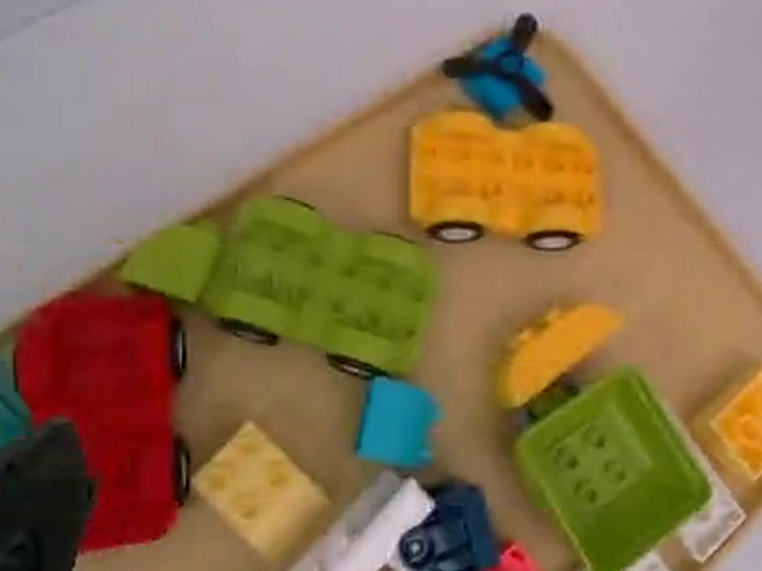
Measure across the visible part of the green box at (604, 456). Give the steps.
Physical size: about 6.8 cm
Edge pixels: (566, 401), (664, 541)
Size in pixels = sqrt((664 - 566)^2 + (541 - 401)^2) = 171 px
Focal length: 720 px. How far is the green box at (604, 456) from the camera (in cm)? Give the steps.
Distance from the camera = focal length * physical size / size in pixels = 720 * 6.8 / 171 = 28.6 cm
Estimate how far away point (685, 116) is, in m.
0.415
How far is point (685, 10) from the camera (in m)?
0.441
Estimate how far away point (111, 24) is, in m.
0.359
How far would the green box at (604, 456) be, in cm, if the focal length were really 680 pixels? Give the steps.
Distance from the camera = focal length * physical size / size in pixels = 680 * 6.8 / 171 = 27.0 cm
